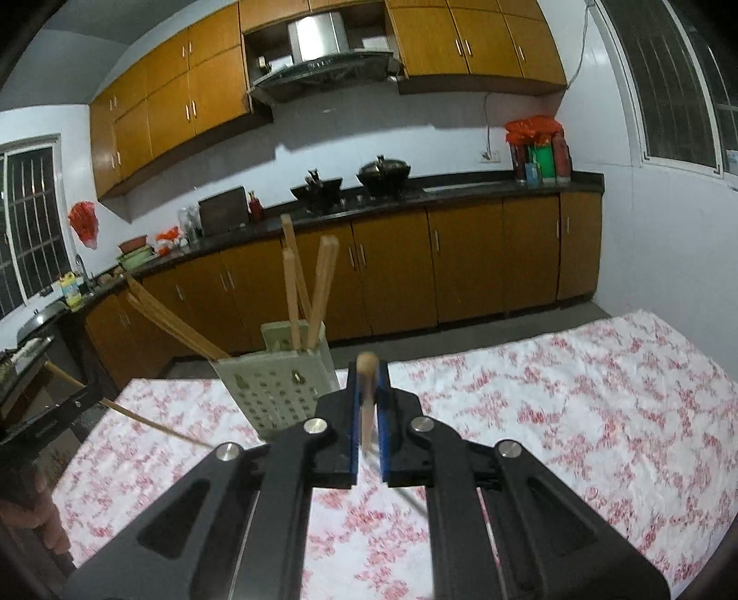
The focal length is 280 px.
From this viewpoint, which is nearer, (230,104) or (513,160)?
(230,104)

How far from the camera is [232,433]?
1.161 ft

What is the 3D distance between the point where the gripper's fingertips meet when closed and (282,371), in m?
0.18

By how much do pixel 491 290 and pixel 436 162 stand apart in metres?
0.94

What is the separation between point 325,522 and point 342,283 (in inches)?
52.04

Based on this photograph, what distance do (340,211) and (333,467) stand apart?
4.665 feet

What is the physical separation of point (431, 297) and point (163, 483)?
4.777ft

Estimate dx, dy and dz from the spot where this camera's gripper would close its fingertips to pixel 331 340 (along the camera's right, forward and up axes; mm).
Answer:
(-213, 1537, -197)

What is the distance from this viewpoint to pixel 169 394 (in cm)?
45.0

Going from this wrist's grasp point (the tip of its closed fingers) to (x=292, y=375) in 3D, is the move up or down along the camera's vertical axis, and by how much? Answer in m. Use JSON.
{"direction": "down", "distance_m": 0.041}

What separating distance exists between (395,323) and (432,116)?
55.61 inches

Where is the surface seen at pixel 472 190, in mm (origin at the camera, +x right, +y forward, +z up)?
(596, 1446, 628)

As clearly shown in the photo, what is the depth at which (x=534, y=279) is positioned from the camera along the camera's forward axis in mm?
1460

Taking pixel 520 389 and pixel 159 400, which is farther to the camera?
pixel 159 400

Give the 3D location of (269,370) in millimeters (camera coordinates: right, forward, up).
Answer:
(-103, 280, -73)

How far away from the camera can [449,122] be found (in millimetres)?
1606

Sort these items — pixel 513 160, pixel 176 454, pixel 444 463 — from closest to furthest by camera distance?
1. pixel 444 463
2. pixel 176 454
3. pixel 513 160

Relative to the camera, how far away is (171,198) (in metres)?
1.83

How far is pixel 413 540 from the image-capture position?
19.2cm

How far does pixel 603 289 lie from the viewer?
54.95 inches

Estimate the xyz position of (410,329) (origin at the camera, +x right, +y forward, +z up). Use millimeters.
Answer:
(250, 1626, -163)

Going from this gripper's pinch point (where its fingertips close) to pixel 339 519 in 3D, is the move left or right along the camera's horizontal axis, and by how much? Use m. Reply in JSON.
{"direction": "left", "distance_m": 0.030}

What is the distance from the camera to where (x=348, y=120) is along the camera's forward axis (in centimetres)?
162.9

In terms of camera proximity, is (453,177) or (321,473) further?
(453,177)

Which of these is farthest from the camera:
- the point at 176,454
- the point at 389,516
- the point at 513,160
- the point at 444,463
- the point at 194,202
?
the point at 194,202

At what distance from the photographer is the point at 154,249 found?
1922 millimetres

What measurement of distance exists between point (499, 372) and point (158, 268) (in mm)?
1930
